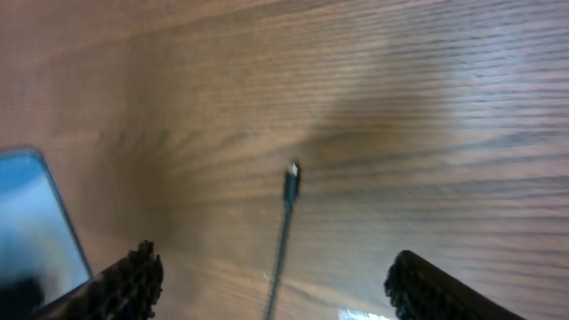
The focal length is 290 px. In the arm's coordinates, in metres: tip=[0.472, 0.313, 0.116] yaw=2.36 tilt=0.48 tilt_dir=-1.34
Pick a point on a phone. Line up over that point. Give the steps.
Phone: at (44, 266)
Where the gripper would land: (351, 182)
Offset right in the picture ≈ -0.137 m
Offset up in the picture ≈ -0.033 m
Picture right, in the arm's axes = (cos(yaw), sin(yaw)) = (cos(2.36), sin(2.36)) = (-0.710, 0.704)
Picture up, in the arm's axes = (-sin(yaw), cos(yaw)) = (-0.704, -0.710)
Move = offset right × picture right + offset up × picture up = -0.137 × (-0.710, 0.704) + (-0.033) × (-0.704, -0.710) = (0.121, -0.073) m
Goal = tip + move = (0.472, 0.313) + (0.121, -0.073) = (0.593, 0.240) m
Length of the move = √(0.121² + (-0.073)²) = 0.141 m
Lined up already (within 0.02 m)? 0.141 ≥ 0.02, so no
